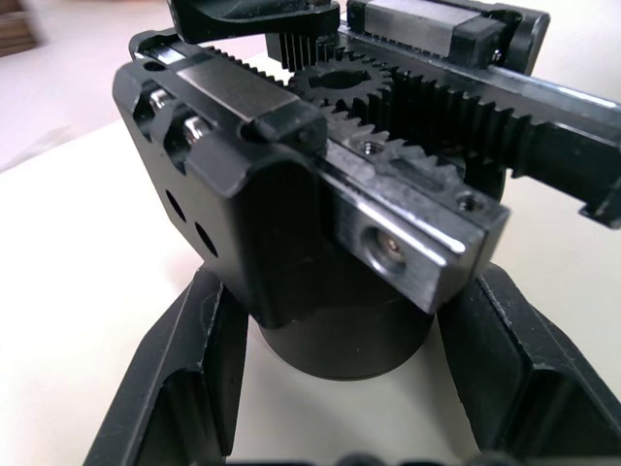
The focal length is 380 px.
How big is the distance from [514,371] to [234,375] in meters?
0.050

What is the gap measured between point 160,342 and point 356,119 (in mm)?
47

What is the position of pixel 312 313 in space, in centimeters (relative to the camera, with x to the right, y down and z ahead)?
(0.1, 1.4, 6.6)

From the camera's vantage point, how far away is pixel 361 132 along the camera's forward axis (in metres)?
0.055

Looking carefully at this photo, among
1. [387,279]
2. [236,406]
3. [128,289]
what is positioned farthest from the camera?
[128,289]

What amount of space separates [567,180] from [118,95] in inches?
2.93

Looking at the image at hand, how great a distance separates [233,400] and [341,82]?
0.062 m

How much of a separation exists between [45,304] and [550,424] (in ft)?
0.433

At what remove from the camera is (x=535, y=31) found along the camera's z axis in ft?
0.207

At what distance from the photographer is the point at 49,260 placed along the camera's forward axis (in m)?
0.129

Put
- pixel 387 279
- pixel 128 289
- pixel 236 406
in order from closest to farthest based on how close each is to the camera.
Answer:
pixel 387 279 → pixel 236 406 → pixel 128 289

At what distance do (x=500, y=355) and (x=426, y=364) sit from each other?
0.033 metres

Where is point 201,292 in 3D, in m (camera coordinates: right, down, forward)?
(-0.020, 0.011, 0.071)

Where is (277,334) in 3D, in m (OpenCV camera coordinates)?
(-0.007, 0.022, 0.081)

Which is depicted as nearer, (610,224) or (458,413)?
(610,224)

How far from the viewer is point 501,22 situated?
0.211 feet

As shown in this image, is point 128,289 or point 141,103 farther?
point 128,289

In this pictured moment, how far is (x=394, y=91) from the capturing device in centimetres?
6.4

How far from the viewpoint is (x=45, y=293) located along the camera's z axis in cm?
11.8

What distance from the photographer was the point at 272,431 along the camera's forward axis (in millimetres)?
86

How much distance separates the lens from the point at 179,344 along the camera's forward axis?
0.203 ft

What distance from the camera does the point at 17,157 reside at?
18.4 cm
